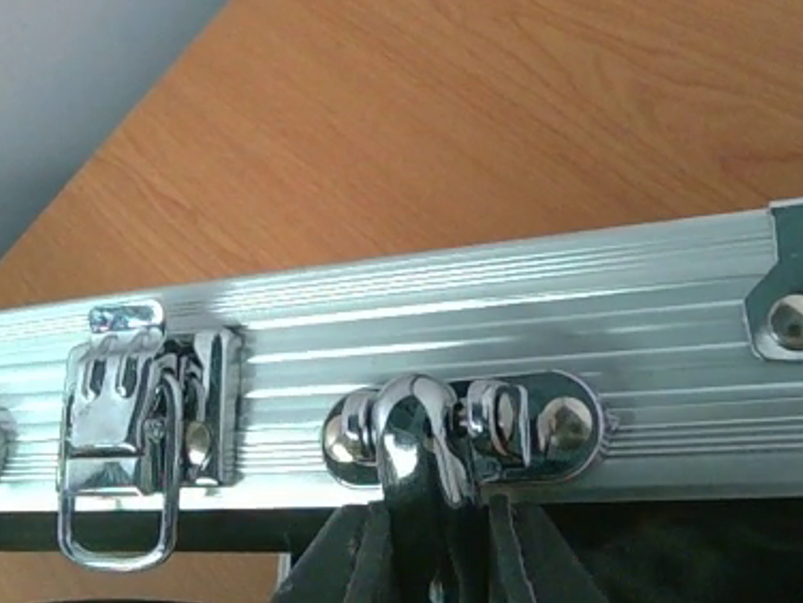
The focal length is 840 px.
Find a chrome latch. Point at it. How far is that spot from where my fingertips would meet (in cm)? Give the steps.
Where the fingertips would meet: at (437, 543), depth ≈ 9.5 cm
Chrome latch: at (150, 407), depth ≈ 11.1 cm
Ahead = object depth - fingertip depth = 11.1 - 9.5 = 1.6 cm
Right of the fingertips ≈ -3.8 cm
Down from the fingertips ≈ -1.2 cm
Distance = √(ahead² + right² + down²) = √(1.6² + (-3.8)² + (-1.2)²) = 4.3 cm
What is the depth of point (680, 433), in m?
0.098
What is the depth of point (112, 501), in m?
0.115
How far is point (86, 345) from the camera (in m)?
0.123
